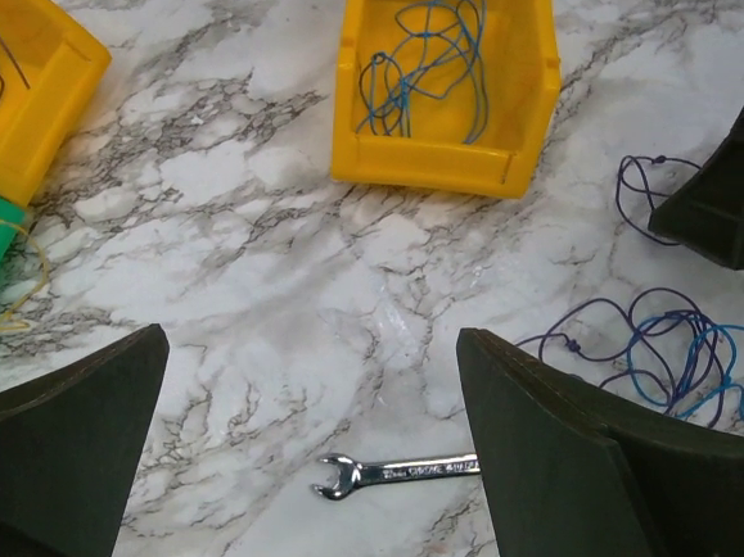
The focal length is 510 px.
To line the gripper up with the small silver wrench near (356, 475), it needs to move 1.8 centimetres to the right.
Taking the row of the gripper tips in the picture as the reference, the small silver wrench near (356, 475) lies below it.
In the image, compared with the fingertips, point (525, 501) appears lower.
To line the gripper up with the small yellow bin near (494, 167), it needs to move 10.0 centimetres to the right.
